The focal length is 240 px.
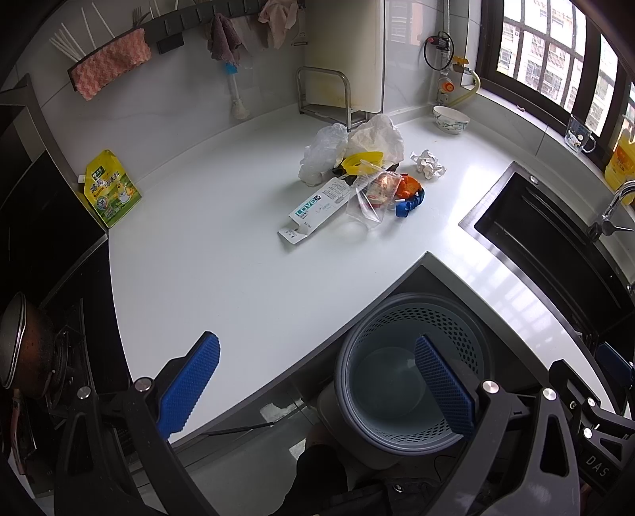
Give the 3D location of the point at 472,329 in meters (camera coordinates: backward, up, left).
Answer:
(-0.342, -0.107, -0.262)

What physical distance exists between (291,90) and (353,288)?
63.2 centimetres

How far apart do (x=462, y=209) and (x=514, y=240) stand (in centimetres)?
39.3

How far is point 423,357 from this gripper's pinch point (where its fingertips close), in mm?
59

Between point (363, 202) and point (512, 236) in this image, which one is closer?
point (363, 202)

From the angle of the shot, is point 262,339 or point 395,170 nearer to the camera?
point 262,339

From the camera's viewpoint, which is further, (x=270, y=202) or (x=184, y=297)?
(x=270, y=202)

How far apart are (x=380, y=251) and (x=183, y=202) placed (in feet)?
1.35

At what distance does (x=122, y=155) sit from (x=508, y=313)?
84.7 centimetres

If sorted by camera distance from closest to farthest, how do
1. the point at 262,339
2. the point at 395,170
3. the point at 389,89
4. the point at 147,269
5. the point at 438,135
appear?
the point at 262,339, the point at 147,269, the point at 395,170, the point at 389,89, the point at 438,135

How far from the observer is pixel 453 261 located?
0.33m

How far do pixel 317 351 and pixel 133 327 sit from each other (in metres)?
0.30

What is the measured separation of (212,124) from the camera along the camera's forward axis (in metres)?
0.53

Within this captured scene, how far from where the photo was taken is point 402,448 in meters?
0.25

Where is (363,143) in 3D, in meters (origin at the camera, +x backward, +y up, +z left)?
(-0.385, 0.216, -0.081)

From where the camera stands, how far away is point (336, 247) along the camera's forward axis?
1.176 ft

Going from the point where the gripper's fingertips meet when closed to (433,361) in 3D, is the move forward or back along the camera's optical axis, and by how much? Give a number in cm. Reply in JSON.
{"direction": "back", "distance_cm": 4.1}

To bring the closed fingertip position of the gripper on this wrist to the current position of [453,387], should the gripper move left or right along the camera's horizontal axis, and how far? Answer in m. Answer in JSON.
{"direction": "right", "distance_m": 0.050}

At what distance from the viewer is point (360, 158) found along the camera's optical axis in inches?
15.30

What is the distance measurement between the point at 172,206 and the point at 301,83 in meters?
0.51

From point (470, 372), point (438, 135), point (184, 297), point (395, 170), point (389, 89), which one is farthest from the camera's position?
point (438, 135)

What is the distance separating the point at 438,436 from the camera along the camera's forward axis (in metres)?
0.27

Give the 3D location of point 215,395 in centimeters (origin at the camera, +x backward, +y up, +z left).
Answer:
(-25.0, -15.9, 12.5)

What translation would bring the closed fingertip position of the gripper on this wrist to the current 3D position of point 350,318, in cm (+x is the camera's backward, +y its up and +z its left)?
(-16.7, -3.0, -4.1)

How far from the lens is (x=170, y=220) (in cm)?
42.5

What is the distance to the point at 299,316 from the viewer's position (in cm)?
30.3

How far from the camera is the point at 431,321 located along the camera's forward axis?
1.381 ft
